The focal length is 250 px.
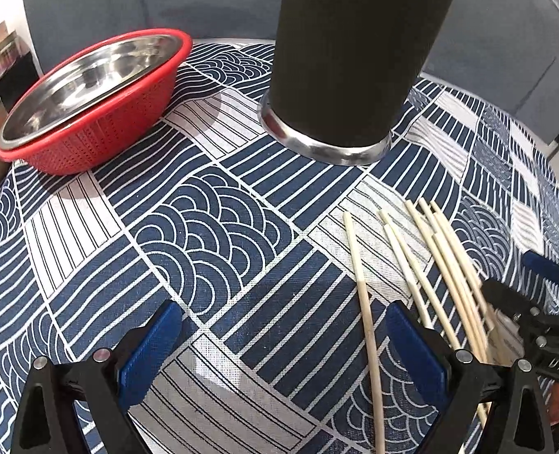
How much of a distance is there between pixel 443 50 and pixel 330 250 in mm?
385

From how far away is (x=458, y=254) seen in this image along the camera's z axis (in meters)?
0.148

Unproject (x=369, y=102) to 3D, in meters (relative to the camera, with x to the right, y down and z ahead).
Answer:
(0.056, -0.079, 0.139)

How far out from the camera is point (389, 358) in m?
0.113

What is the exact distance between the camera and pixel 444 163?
199mm

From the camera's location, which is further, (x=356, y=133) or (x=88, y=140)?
(x=356, y=133)

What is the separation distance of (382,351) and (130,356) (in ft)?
0.387

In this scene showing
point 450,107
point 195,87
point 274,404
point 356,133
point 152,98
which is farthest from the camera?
point 450,107

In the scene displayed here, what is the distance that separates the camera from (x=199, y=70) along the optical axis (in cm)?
22.5

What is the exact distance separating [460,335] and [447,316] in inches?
0.69

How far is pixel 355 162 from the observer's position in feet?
0.579

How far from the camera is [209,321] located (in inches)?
4.49

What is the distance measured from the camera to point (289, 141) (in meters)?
0.175

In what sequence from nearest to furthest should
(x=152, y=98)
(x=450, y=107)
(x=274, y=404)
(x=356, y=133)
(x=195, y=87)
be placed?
1. (x=274, y=404)
2. (x=152, y=98)
3. (x=356, y=133)
4. (x=195, y=87)
5. (x=450, y=107)

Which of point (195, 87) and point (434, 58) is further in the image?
point (434, 58)

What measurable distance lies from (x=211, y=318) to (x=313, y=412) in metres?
0.069

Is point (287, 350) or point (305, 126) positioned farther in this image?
point (305, 126)

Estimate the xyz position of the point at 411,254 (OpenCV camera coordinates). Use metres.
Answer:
(0.083, 0.017, 0.144)

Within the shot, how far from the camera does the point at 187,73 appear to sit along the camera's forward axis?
0.721ft

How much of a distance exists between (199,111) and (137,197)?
0.092 m

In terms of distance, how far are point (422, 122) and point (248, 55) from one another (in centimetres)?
21.7

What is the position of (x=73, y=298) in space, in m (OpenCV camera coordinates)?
(-0.120, 0.040, 0.106)

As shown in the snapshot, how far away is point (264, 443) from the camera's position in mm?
87
